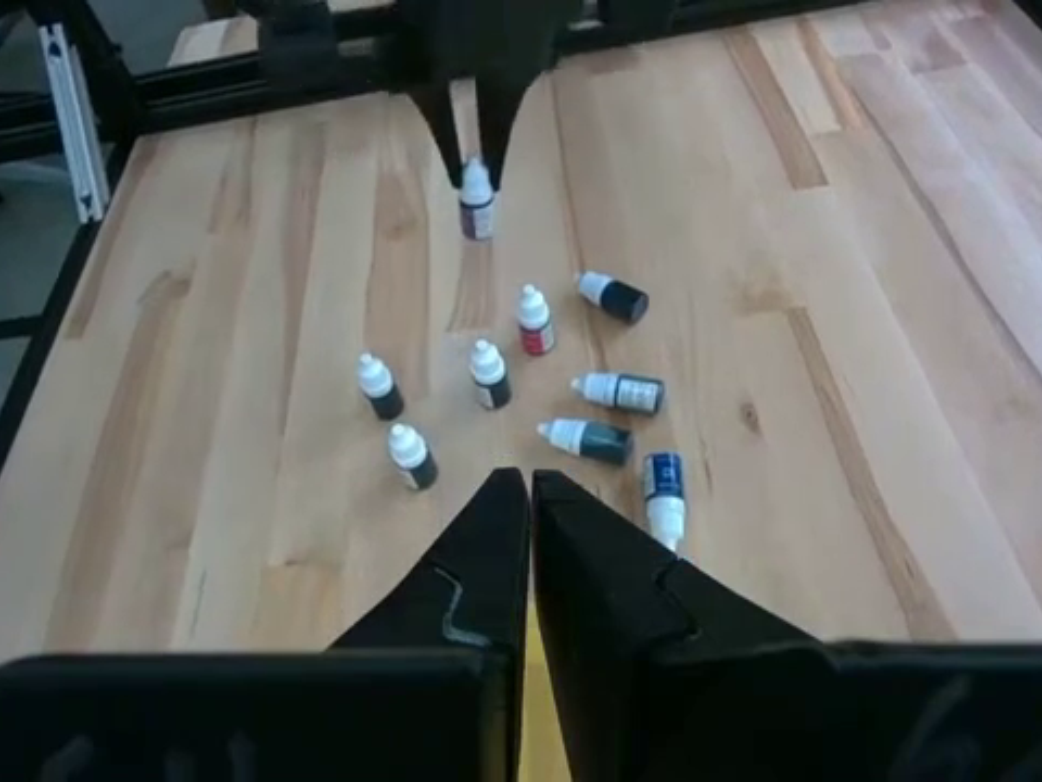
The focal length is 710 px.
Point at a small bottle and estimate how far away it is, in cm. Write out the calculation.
Pixel: (589, 437)
Edge pixels: (538, 426), (631, 449)
Apparent size = sqrt((631 - 538)^2 + (449 - 426)^2) = 96 px
Physical size ≈ 5.0 cm
Distance from the camera = focal length * physical size / apparent size = 710 * 5.0 / 96 = 37.0 cm
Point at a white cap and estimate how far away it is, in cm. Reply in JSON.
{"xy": [404, 442], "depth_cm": 35.2}
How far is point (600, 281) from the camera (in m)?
0.418
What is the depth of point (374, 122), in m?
0.585
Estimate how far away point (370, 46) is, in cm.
31.6
